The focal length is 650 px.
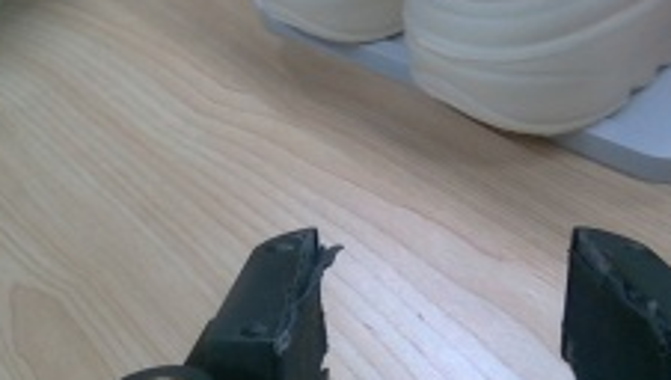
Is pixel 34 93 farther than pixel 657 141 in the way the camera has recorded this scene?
Yes

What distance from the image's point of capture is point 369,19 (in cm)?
28.2

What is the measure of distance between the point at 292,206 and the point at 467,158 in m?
0.071

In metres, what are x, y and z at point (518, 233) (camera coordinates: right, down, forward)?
(0.064, 0.015, 0.220)

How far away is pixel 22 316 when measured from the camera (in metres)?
0.260

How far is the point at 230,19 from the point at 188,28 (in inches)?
0.93

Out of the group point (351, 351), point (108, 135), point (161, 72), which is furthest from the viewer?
point (161, 72)

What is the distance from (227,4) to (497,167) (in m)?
0.200

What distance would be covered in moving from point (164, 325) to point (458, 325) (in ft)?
0.351

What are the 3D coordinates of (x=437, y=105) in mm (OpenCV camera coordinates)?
(44, -35, 274)

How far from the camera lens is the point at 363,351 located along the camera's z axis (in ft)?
0.680

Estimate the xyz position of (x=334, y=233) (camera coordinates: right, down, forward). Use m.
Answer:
(0.000, 0.016, 0.244)

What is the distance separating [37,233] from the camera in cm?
28.9

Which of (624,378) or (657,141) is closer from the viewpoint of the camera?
(624,378)

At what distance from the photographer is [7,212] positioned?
0.996ft

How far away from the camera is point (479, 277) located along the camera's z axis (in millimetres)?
213

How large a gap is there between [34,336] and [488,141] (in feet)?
0.622

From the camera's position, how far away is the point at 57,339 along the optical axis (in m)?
0.247

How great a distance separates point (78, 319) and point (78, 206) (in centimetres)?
6.1

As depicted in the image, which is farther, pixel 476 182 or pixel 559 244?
pixel 476 182

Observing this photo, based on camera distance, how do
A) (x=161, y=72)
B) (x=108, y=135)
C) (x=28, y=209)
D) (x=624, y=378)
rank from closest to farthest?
(x=624, y=378)
(x=28, y=209)
(x=108, y=135)
(x=161, y=72)

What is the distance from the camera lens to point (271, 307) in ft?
0.262

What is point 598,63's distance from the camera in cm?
20.7
